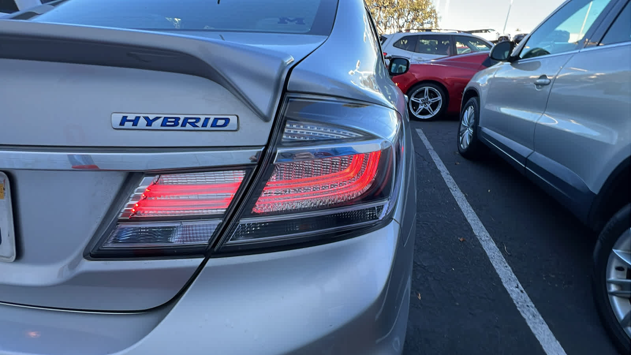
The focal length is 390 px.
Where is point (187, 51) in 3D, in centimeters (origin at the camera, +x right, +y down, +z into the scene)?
(-27, -26, 80)

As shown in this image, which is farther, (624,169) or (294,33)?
(624,169)

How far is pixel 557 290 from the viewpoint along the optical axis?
2.31 metres

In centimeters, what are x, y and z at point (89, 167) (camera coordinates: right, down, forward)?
(-46, -2, 79)

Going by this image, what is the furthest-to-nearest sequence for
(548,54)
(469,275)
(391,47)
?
(391,47)
(548,54)
(469,275)

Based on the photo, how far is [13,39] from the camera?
78 cm

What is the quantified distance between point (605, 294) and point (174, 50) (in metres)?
2.21

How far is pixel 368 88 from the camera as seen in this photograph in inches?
45.2

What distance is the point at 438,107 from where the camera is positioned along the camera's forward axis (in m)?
7.26

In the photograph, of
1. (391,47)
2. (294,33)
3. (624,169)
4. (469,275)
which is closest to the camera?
(294,33)

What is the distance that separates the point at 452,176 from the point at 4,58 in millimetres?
4012

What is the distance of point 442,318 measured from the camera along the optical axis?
81.0 inches

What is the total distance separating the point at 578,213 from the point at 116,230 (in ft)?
7.80

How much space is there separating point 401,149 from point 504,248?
2.05 meters

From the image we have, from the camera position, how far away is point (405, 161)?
1287 millimetres

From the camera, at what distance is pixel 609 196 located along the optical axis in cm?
199

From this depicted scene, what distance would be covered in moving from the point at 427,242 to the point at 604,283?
1086 millimetres

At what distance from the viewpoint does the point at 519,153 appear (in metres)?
3.07

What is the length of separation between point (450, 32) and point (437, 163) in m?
5.81

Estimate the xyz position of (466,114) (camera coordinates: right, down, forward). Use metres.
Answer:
(1.86, -0.77, 4.77)

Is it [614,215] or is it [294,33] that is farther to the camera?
[614,215]

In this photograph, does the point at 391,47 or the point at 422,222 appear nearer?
the point at 422,222

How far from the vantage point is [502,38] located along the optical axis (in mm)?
13820
